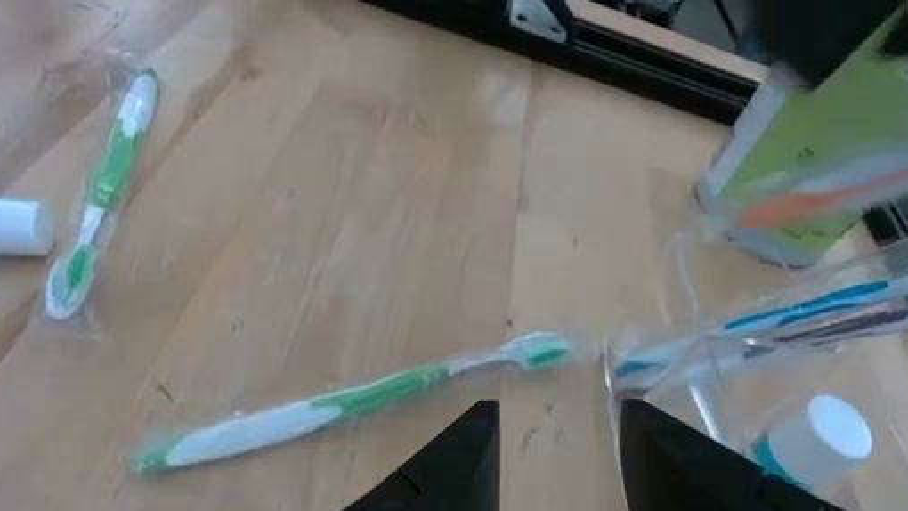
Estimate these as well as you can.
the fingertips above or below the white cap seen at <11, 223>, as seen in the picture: below
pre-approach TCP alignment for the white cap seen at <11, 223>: 0.204 metres to the left, 0.014 metres up
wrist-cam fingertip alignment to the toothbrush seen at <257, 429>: 0.102 metres to the left, 0.057 metres down
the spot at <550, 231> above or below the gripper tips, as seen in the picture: above
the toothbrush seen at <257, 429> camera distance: 0.214 metres
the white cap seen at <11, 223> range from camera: 0.224 metres
